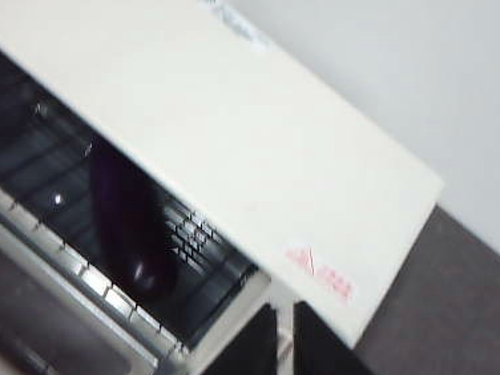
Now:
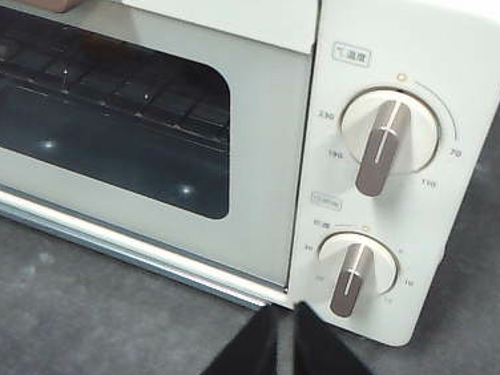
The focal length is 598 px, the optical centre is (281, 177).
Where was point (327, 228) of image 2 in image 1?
hidden
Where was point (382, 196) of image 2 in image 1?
hidden
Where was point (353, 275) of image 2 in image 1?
out of view
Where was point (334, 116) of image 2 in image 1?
hidden
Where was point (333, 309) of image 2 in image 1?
out of view
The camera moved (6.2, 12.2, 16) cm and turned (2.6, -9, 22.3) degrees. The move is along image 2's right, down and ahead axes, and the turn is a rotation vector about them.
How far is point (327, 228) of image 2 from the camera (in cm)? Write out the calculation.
In image 1: hidden, so can't triangulate
Depth ≈ 25.7 cm
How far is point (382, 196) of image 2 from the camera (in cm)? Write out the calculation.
In image 1: hidden, so can't triangulate
Depth ≈ 23.4 cm
